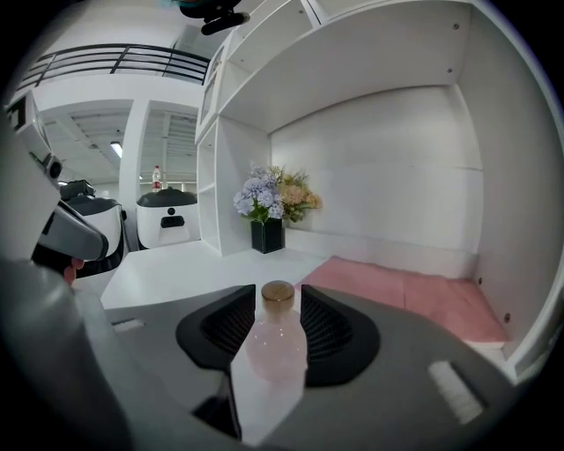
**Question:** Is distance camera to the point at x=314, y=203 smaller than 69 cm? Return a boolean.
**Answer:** True

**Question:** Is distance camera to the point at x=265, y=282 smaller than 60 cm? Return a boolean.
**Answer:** True

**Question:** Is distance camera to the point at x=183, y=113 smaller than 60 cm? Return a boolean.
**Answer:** False

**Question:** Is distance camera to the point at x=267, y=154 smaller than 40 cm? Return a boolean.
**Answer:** False

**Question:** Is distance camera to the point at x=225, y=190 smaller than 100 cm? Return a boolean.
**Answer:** True

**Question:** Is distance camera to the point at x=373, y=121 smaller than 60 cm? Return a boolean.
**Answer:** True

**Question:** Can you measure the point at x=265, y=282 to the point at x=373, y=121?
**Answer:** Approx. 50.4 cm

